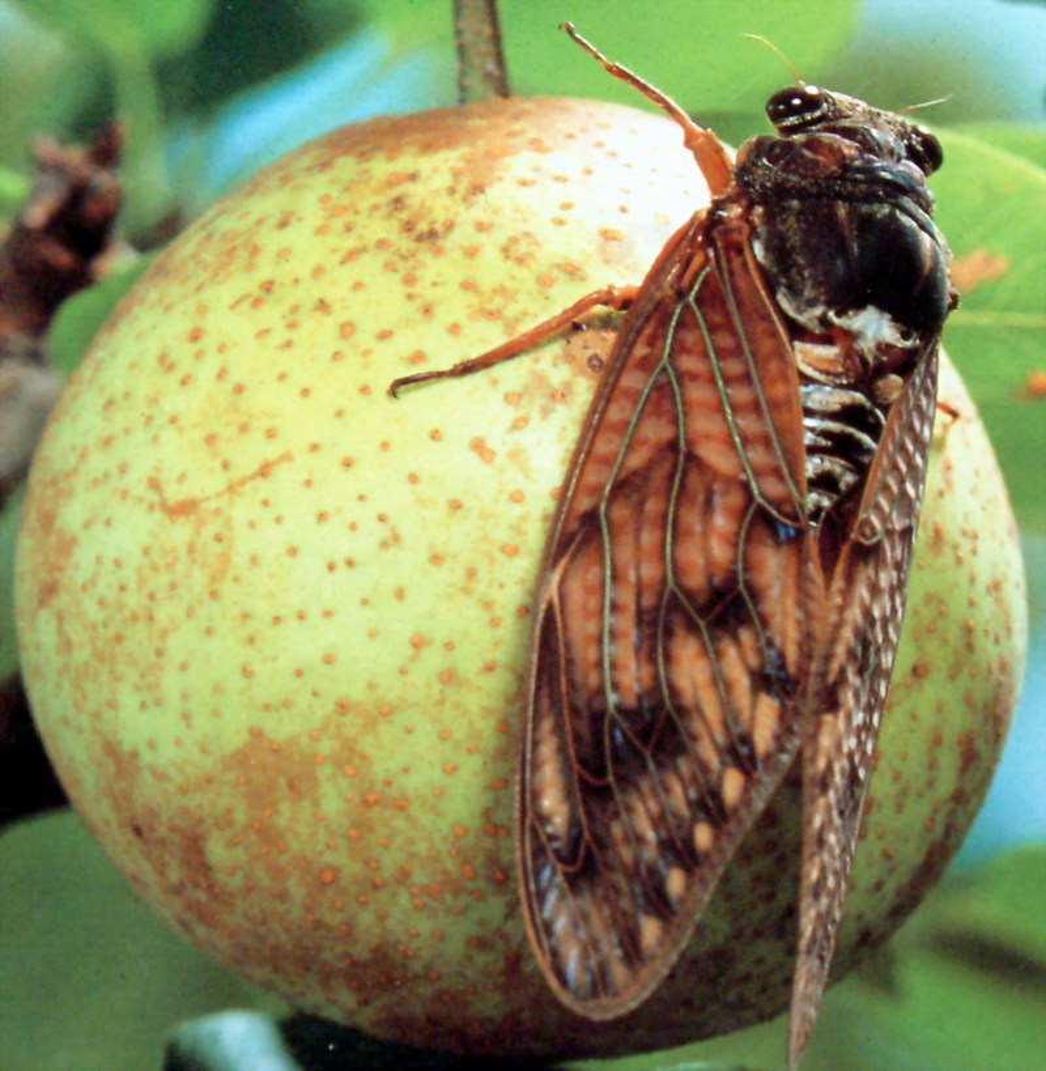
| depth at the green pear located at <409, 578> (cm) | 14.8 |
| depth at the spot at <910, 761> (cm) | 15.9 |
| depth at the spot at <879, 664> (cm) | 14.9 |
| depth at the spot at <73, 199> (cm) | 21.2 |
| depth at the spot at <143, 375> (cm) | 16.1 |
